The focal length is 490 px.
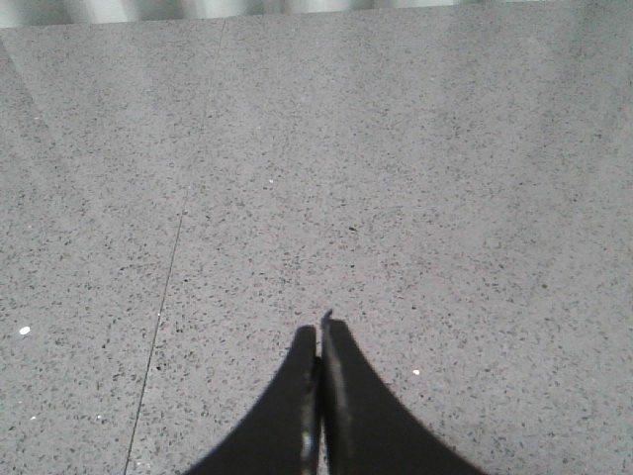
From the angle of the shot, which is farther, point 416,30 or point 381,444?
point 416,30

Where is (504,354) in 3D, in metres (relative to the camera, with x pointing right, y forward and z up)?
(0.106, 0.272, -0.071)

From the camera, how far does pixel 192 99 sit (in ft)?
1.520

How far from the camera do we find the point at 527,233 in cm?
33.4

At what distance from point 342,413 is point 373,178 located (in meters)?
0.312

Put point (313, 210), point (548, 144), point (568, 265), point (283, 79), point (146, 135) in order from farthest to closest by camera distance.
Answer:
point (283, 79) > point (146, 135) > point (548, 144) > point (313, 210) > point (568, 265)

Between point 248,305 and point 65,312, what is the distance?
112 millimetres

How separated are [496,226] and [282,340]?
16.9cm

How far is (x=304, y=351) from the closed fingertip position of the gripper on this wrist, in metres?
0.021

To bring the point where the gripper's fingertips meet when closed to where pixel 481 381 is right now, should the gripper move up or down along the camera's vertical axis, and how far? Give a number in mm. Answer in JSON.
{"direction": "down", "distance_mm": 51}

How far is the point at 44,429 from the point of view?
0.824ft

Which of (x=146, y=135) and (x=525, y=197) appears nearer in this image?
(x=525, y=197)

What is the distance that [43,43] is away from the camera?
0.552 m

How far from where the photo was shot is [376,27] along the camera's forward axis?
21.88 inches

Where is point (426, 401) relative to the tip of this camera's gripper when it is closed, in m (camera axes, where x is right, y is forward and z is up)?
(0.056, 0.139, -0.059)

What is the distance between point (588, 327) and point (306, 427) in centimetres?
26.5

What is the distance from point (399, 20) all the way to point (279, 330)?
0.426 metres

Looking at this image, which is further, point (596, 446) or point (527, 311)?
point (527, 311)

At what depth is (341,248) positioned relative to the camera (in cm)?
32.9

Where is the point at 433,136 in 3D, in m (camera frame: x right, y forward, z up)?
(0.102, 0.413, 0.076)

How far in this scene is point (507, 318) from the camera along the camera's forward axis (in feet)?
0.947

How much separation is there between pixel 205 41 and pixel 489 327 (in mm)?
432

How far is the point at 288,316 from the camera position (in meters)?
0.294

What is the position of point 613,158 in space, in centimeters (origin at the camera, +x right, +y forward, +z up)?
(23.5, 38.4, 5.3)

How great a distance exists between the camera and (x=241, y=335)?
285 mm

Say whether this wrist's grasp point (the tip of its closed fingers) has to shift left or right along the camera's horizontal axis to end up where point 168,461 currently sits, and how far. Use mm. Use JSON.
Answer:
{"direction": "left", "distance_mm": 73}

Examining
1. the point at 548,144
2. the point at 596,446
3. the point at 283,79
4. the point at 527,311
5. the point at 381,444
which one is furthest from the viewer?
the point at 283,79
